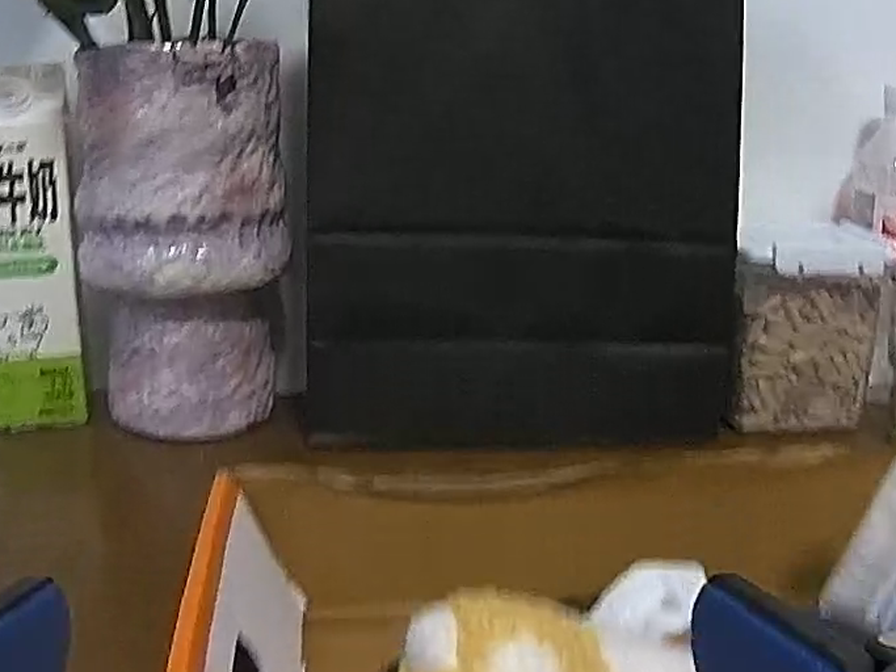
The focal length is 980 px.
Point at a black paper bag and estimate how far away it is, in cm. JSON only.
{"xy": [524, 76], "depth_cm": 54.1}
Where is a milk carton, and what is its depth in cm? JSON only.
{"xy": [7, 124], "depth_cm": 56.5}
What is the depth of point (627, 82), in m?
0.536
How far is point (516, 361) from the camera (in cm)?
57.8
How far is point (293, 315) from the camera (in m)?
0.646
